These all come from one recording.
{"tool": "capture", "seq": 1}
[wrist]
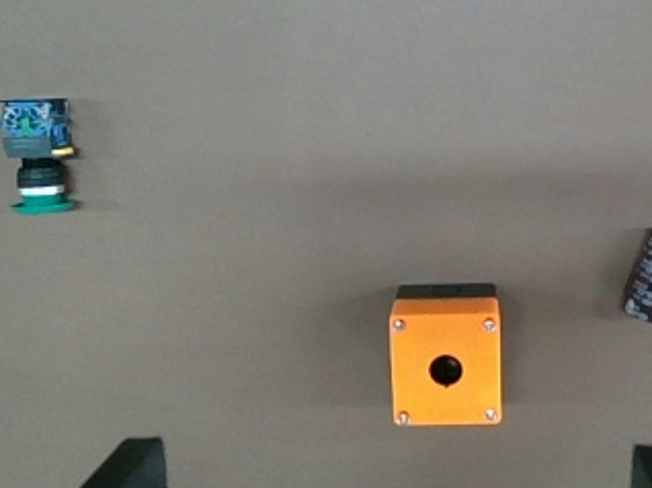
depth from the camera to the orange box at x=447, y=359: 53.2 cm
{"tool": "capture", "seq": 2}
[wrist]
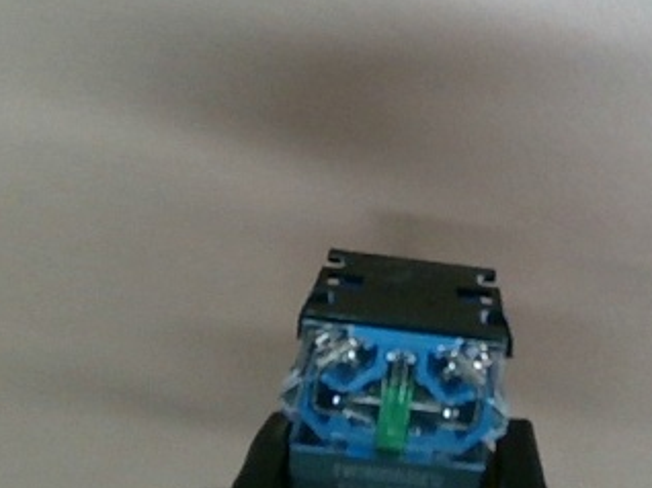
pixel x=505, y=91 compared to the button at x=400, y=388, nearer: the button at x=400, y=388
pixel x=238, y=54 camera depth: 20.2 cm
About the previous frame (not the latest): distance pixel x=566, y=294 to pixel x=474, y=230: 8.2 cm
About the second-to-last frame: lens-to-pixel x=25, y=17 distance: 57.1 cm
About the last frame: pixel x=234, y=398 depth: 23.5 cm
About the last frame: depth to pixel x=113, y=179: 21.9 cm
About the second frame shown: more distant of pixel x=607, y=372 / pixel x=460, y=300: pixel x=607, y=372
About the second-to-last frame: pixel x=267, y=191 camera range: 57.5 cm
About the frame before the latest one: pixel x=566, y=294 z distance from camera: 55.8 cm
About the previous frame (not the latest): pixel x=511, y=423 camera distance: 59.3 cm
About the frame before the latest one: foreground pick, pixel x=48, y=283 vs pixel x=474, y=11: pixel x=474, y=11
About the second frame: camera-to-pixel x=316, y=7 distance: 19.5 cm
